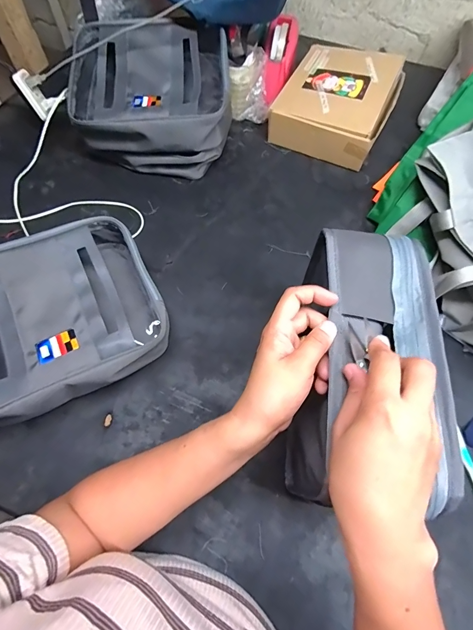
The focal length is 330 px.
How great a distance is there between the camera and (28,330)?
422mm

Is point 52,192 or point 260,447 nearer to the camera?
point 260,447

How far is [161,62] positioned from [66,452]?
0.663 metres

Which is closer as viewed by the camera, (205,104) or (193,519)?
(193,519)

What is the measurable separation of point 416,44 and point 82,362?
1105mm

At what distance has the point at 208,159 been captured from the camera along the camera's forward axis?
0.640 m

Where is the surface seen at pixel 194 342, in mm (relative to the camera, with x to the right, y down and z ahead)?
(-63, 42, 501)

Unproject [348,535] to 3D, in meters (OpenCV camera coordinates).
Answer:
(0.070, 0.138, 0.207)

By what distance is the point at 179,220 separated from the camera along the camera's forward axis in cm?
61.9

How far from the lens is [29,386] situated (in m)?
0.395

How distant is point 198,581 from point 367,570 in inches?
7.36

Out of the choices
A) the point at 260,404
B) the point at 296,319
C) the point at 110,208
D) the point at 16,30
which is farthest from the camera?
the point at 16,30

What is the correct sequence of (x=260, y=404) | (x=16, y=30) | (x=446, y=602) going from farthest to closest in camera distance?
1. (x=16, y=30)
2. (x=446, y=602)
3. (x=260, y=404)

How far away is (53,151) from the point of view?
2.173ft

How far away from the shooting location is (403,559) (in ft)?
0.638

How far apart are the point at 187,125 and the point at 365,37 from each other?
71.3 cm

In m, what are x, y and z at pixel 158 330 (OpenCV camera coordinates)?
(-0.104, 0.021, 0.444)

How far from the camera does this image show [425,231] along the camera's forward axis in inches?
21.52

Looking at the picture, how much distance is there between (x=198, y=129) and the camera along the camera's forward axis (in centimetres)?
57.2

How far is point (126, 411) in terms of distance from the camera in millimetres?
457

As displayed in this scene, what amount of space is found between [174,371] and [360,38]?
3.438 feet

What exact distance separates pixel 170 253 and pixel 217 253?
0.084m

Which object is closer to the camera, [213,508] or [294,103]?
[213,508]
